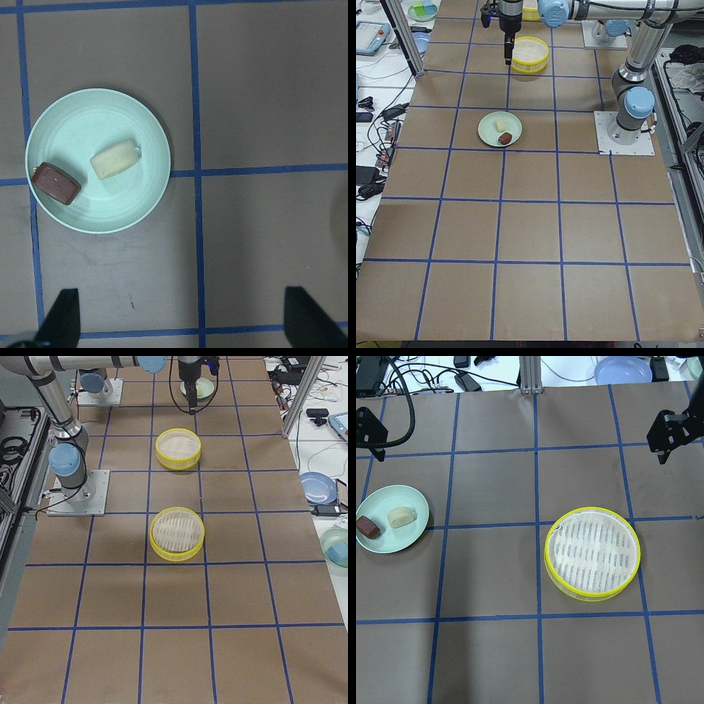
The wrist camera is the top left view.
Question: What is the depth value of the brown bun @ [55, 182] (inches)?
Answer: Looks like 17.2 in.

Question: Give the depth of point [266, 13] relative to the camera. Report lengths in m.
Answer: That's 0.479 m.

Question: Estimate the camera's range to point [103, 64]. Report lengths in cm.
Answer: I'd estimate 47.2 cm.

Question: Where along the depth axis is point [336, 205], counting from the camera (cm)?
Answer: It's about 50.7 cm away.

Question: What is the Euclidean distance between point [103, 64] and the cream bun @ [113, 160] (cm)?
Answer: Looks like 14.2 cm.

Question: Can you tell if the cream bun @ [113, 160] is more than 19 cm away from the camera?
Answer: yes

